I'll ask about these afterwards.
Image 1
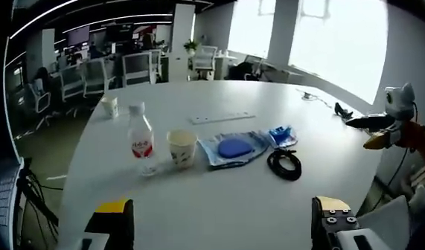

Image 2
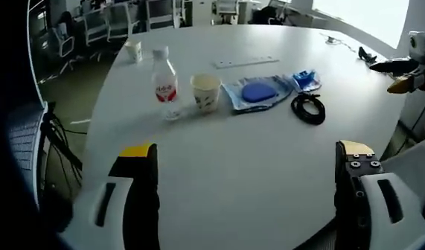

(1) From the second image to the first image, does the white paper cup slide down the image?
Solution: yes
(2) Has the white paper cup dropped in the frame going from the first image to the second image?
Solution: no
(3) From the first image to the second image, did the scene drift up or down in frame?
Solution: up
